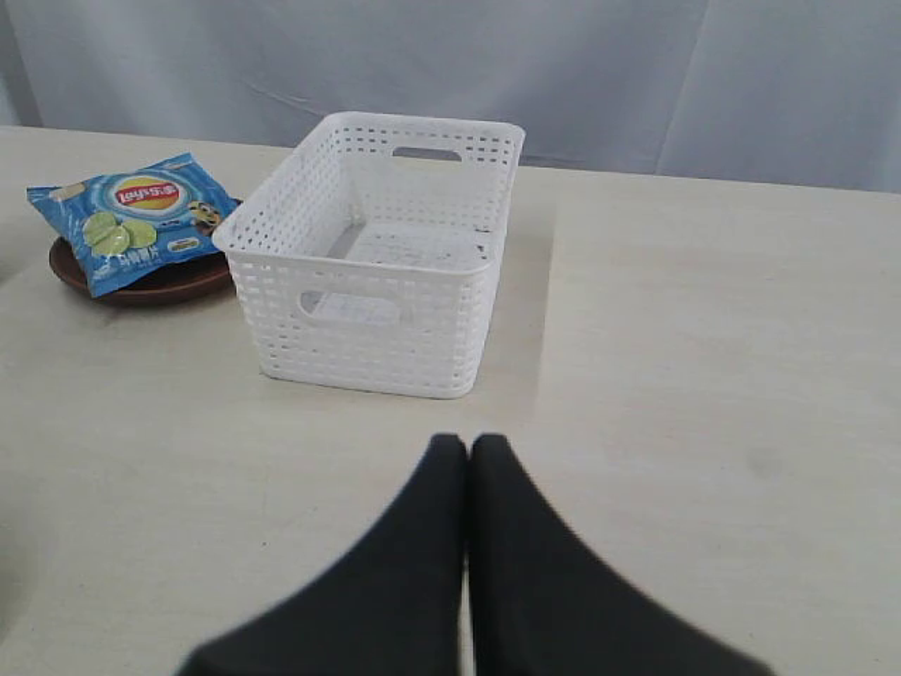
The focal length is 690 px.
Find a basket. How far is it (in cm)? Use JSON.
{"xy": [317, 233], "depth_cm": 49.1}
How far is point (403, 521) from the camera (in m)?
0.085
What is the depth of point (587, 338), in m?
0.437
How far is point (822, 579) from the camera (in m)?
0.300
